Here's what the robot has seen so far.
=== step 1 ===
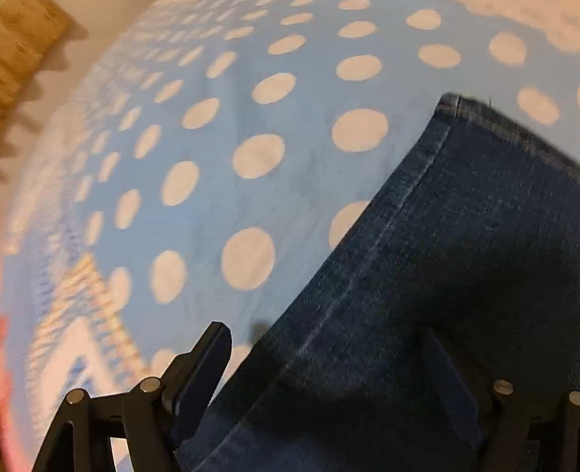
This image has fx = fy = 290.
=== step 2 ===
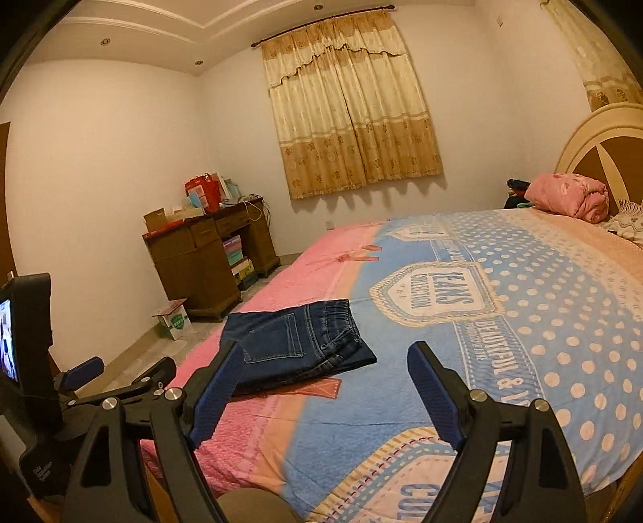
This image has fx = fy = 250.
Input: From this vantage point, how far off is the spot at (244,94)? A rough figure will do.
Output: 210 centimeters
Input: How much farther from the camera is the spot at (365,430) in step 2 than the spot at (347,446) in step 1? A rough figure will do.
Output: 19 centimeters
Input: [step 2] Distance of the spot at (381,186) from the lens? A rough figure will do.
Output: 219 centimeters
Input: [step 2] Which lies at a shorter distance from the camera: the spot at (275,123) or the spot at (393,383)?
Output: The spot at (393,383)
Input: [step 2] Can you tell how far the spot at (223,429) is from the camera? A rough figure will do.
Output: 32 centimeters
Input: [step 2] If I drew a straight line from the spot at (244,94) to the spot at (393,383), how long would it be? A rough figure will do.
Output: 298 centimeters
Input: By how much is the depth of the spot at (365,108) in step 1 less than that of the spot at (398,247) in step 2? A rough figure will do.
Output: 80 centimeters
